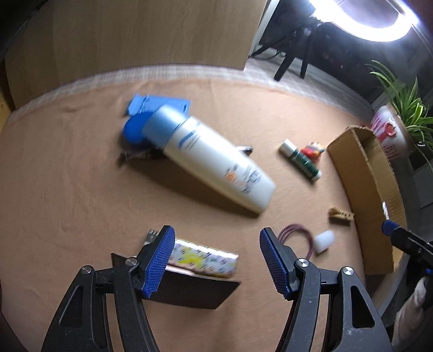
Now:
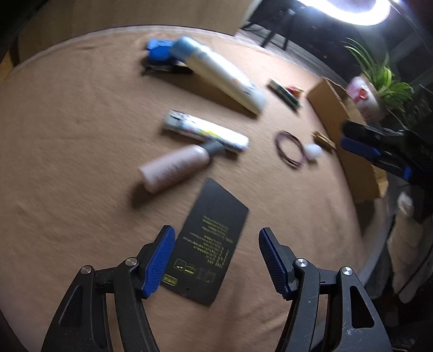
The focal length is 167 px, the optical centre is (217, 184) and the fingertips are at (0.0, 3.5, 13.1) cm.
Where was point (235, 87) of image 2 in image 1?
[229, 186]
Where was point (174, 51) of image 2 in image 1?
[150, 133]
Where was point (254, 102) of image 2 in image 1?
[255, 199]
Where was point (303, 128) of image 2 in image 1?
[318, 206]
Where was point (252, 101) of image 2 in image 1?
[252, 199]
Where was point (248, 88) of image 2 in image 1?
[246, 182]
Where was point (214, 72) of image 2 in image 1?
[202, 166]
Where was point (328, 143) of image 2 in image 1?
[346, 217]
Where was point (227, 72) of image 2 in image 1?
[219, 161]
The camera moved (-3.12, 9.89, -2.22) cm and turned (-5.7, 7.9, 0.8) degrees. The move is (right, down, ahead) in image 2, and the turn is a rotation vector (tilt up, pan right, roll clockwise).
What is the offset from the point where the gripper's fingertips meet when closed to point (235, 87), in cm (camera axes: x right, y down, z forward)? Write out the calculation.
Same point in image 1: (229, 186)
Lens distortion: too large to triangulate
Depth ≈ 17.0 cm
Right of the camera ≈ 2.1 cm
Down from the camera ≈ -11.2 cm
From the fingertips = (right, down, depth) - fingertips = (2.1, -11.2, 17.0) - (0.0, 3.5, 13.1) = (2.1, -14.7, 3.9) cm
Between the fingers? no
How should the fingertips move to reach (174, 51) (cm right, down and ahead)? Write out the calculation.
Same point in image 1: (150, 133)
Lens distortion: too large to triangulate
Depth ≈ 14.5 cm
Right of the camera ≈ -5.0 cm
Down from the camera ≈ -15.5 cm
From the fingertips = (right, down, depth) - fingertips = (-5.0, -15.5, 14.5) - (0.0, 3.5, 13.1) = (-5.0, -19.0, 1.4) cm
Between the fingers? no
